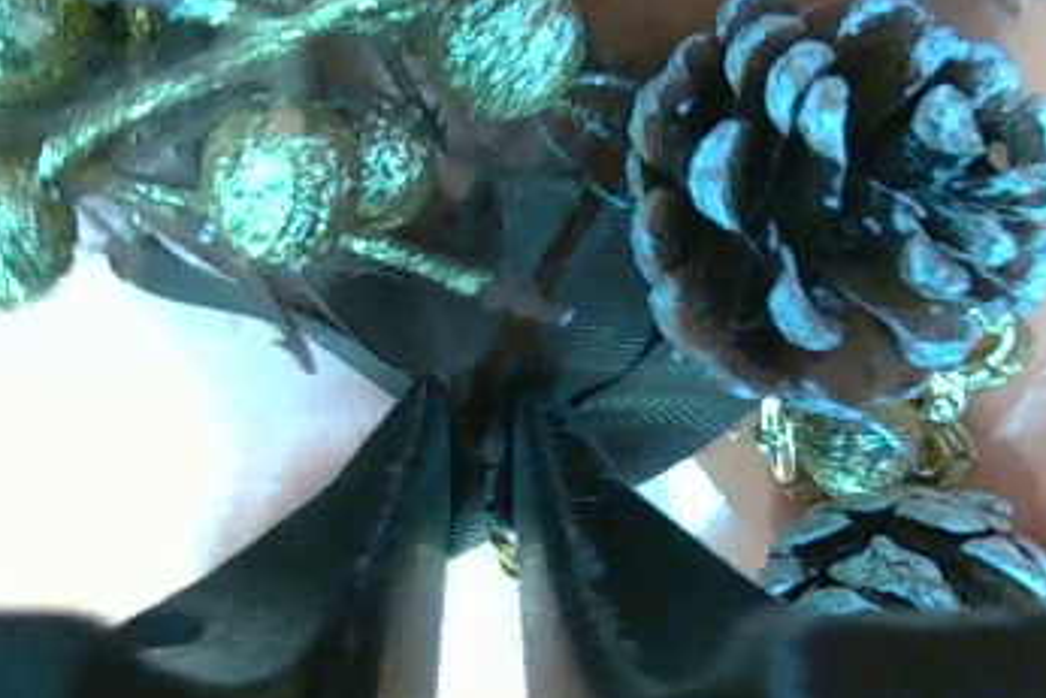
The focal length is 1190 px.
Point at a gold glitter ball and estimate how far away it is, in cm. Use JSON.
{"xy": [282, 170], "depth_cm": 10.1}
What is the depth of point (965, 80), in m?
0.104
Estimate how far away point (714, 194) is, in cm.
10.5
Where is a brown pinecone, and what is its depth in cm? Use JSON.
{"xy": [847, 185], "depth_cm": 10.8}
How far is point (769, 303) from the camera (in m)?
0.108
